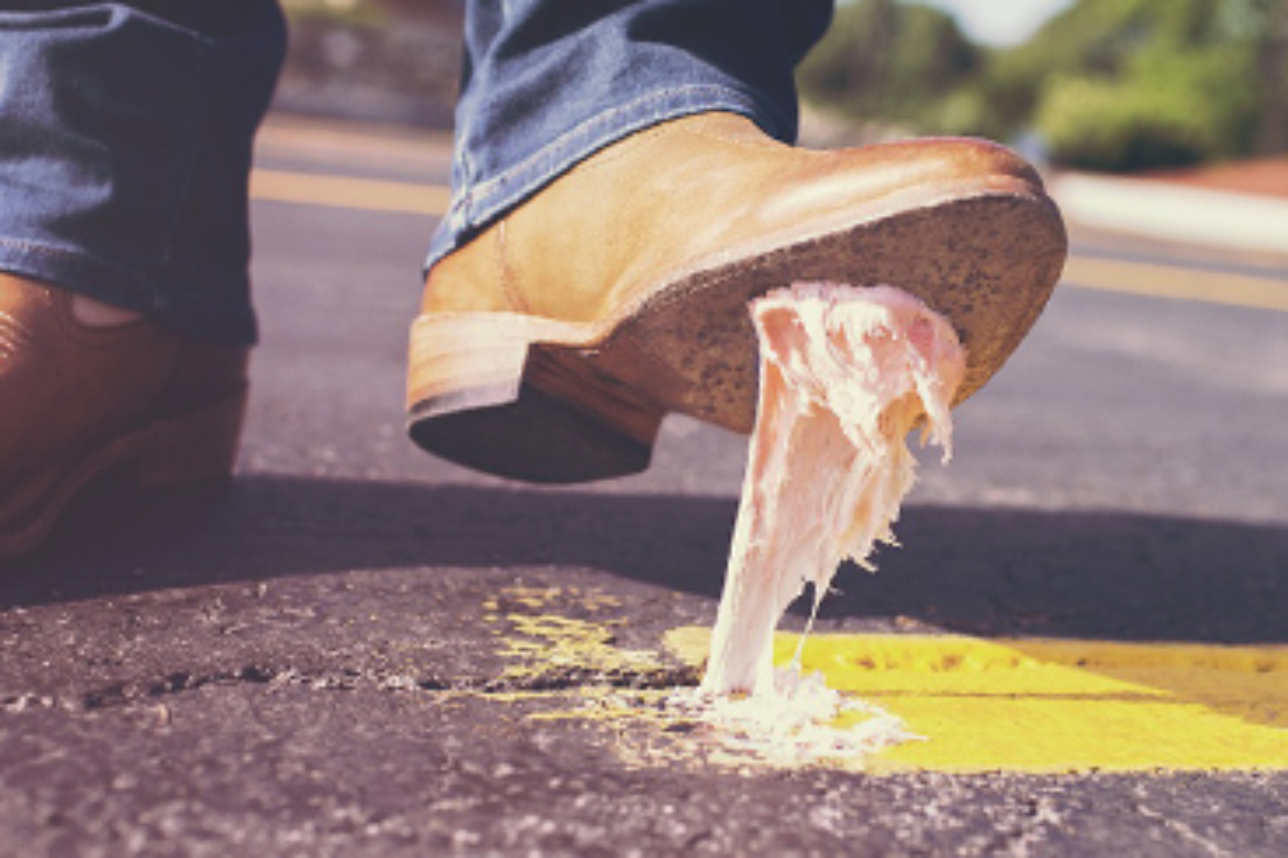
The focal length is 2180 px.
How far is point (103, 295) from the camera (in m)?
0.98
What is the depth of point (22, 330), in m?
0.96
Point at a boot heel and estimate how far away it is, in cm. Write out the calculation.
Location: (523, 400)
Edges: (411, 362), (652, 446)
Apparent size = √((652 − 411)² + (446 − 362)²) = 255 px
True size ≈ 11.3 cm
Depth = focal length × true size / apparent size = 2180 × 11.3 / 255 = 96.6 cm
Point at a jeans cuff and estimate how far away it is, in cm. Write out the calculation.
Location: (582, 148)
Edges: (435, 229), (743, 92)
Apparent size = √((743 − 435)² + (229 − 92)²) = 337 px
True size ≈ 15.0 cm
Depth = focal length × true size / apparent size = 2180 × 15.0 / 337 = 97.0 cm
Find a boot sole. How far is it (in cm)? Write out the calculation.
Location: (708, 337)
Edges: (414, 429), (1058, 232)
Apparent size = √((1058 − 414)² + (429 − 232)²) = 673 px
True size ≈ 27.1 cm
Depth = focal length × true size / apparent size = 2180 × 27.1 / 673 = 87.8 cm
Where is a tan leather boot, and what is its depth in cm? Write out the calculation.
Location: (691, 274)
Edges: (411, 372), (1041, 183)
Apparent size = √((1041 − 411)² + (372 − 183)²) = 658 px
True size ≈ 26.7 cm
Depth = focal length × true size / apparent size = 2180 × 26.7 / 658 = 88.5 cm
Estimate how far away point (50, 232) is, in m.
0.98
